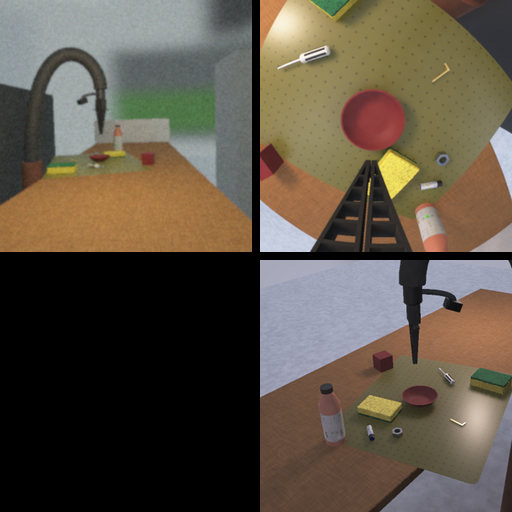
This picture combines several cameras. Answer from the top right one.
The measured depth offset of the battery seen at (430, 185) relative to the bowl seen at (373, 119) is 0.049 meters.
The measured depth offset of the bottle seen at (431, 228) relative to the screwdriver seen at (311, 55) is 0.067 meters.
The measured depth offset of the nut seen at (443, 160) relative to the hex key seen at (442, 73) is 0.058 meters.
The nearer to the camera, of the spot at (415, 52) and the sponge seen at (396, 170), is the spot at (415, 52).
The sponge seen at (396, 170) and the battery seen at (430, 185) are 0.098 meters apart.
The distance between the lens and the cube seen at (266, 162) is 0.254 meters.
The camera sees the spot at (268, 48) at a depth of 0.227 meters.
